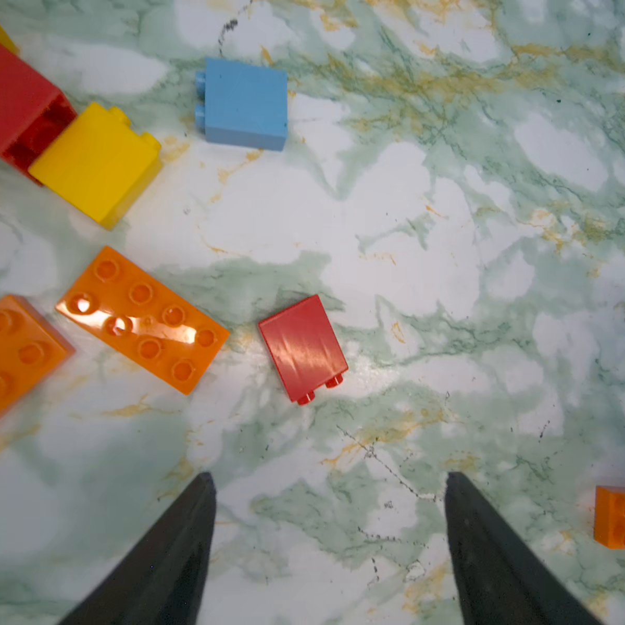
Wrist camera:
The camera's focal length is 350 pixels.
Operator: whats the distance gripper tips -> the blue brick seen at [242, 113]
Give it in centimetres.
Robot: 15.3 cm in a straight line.
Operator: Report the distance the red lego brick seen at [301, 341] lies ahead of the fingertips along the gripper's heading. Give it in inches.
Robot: Still 3.0 in.
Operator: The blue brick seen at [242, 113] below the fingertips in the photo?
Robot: No.
